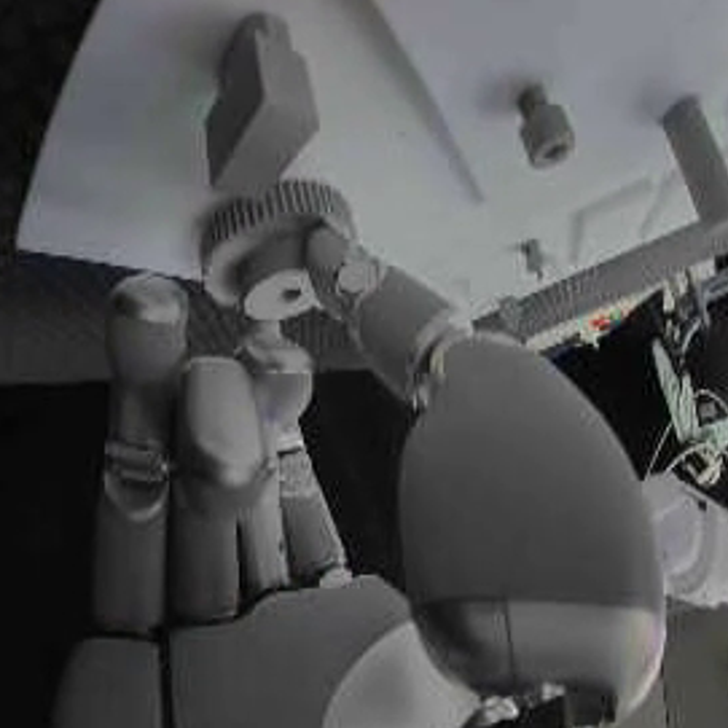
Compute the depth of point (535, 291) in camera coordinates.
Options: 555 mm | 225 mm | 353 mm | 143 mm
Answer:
353 mm
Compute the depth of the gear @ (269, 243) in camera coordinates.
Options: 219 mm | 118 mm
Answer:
118 mm
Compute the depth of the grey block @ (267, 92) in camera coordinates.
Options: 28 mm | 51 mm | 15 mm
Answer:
51 mm
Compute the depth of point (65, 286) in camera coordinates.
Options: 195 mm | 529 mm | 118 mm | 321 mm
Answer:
118 mm
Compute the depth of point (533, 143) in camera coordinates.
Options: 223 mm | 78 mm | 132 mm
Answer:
78 mm
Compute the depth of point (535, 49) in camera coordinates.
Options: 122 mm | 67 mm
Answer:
67 mm
